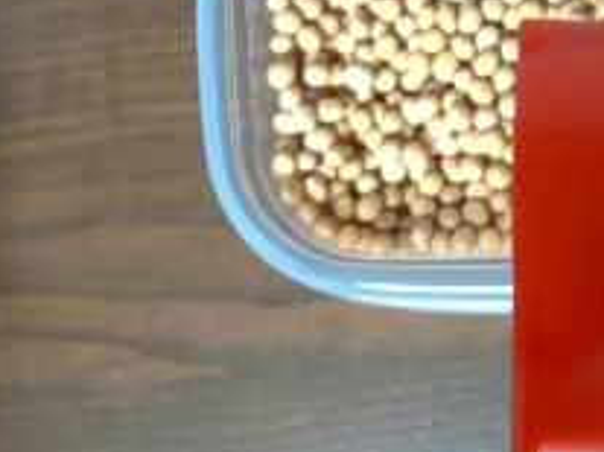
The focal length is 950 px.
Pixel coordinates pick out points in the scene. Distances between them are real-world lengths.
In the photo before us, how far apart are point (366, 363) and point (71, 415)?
0.103 metres

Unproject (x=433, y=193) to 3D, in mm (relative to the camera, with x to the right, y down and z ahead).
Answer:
(34, -8, 240)

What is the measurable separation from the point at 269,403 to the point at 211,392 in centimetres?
2.0

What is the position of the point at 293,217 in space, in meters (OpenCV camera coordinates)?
(-0.001, -0.002, 0.241)

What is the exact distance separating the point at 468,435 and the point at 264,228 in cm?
10.3

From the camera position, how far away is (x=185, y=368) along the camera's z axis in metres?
0.321

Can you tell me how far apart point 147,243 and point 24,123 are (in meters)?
0.058

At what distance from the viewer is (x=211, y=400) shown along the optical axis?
1.043 feet

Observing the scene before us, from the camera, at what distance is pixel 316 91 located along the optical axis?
0.251m

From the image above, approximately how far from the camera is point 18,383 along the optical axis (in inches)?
13.47

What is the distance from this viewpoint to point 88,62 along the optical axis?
1.096ft

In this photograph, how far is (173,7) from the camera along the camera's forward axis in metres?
0.324

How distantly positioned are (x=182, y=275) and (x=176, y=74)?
2.54 inches

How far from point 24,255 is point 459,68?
17.2 centimetres

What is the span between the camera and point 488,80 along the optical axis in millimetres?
234

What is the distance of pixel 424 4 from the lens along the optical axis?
243mm

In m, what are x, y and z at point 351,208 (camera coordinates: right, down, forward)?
(0.013, -0.004, 0.242)

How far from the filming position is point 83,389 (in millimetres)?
334
